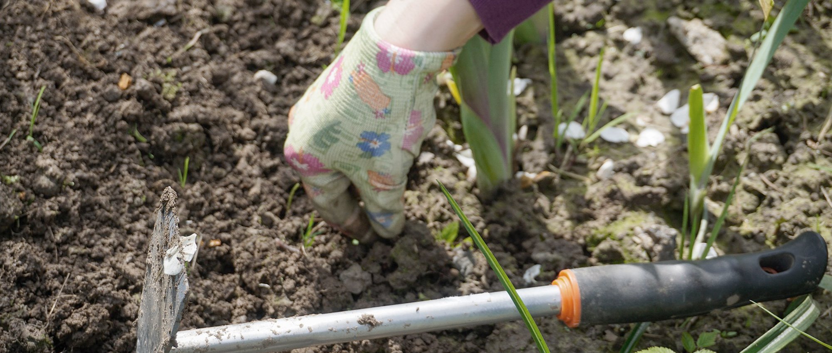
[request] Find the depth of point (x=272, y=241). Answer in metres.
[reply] 0.595m or so.
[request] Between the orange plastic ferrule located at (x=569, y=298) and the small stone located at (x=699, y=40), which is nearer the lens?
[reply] The orange plastic ferrule is in front.
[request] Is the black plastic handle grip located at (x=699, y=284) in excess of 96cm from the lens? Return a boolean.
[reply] false
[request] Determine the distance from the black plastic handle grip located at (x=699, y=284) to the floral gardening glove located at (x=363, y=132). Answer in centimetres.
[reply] Roughly 22.0cm in a straight line.
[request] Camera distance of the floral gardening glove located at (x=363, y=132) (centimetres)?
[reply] It's roughly 53.9cm from the lens.
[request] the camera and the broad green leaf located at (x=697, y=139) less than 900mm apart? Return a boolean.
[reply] true
